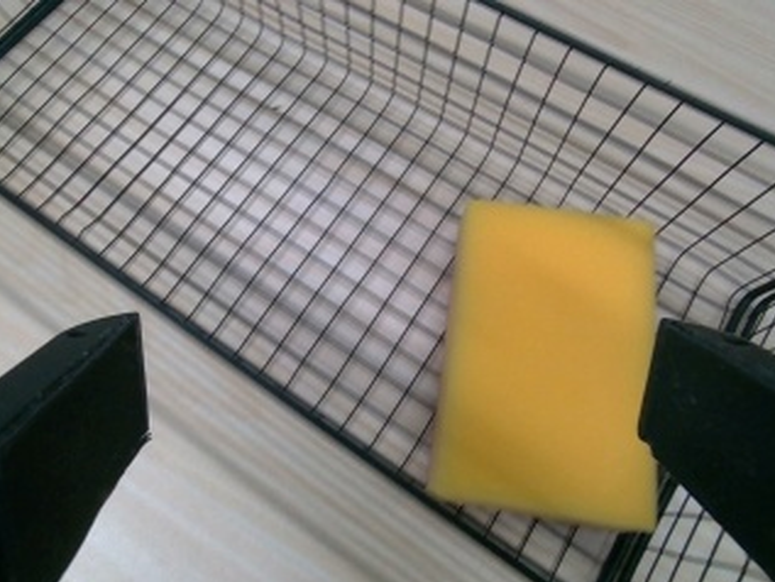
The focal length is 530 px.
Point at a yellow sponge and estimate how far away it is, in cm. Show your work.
Pixel: (539, 448)
Endpoints: (540, 515), (575, 213)
Span in pixels = sqrt((575 - 540)^2 + (515 - 213)^2) = 304 px
Physical span ≈ 10.4 cm
Distance = focal length * physical span / span in pixels = 530 * 10.4 / 304 = 18.1 cm
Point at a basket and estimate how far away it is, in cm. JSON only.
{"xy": [250, 145], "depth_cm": 24.8}
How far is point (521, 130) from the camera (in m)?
0.24
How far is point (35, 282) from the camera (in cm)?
23.2
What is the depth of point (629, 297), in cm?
18.2
